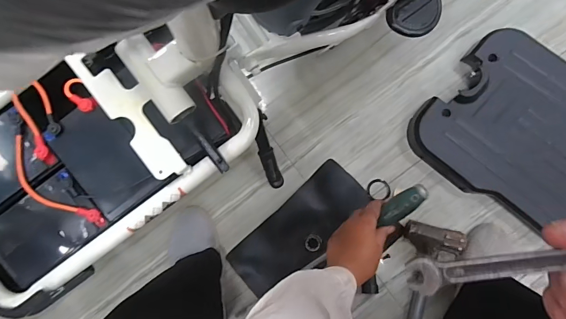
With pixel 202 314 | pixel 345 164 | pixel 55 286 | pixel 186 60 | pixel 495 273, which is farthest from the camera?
pixel 345 164

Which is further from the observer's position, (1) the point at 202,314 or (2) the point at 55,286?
(1) the point at 202,314

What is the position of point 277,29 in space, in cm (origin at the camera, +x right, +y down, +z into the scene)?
(-0.7, -16.8, 46.7)

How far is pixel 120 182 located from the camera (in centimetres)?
49.1

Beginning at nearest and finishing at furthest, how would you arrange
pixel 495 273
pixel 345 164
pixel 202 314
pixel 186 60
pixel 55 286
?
pixel 495 273 → pixel 186 60 → pixel 55 286 → pixel 202 314 → pixel 345 164

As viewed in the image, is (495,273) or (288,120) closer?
(495,273)

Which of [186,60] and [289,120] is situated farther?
[289,120]

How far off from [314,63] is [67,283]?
1.783 ft

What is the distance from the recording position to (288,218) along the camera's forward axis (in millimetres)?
711

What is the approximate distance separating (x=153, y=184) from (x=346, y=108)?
0.397 metres

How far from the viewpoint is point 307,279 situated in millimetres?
407

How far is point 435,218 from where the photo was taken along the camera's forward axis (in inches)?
27.23

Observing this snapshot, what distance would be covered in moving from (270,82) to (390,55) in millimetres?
238

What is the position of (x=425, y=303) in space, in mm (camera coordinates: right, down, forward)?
(262, 266, 665)

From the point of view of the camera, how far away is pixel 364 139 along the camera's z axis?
70.4 centimetres

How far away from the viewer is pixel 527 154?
2.069 feet

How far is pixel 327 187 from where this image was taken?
0.706 m

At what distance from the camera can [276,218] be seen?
0.714 m

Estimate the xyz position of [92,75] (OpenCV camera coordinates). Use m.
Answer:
(-0.244, -0.108, 0.463)

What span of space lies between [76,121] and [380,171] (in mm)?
519

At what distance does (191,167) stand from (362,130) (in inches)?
14.33

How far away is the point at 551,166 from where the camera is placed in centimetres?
62.3

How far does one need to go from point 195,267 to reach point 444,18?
0.668 meters
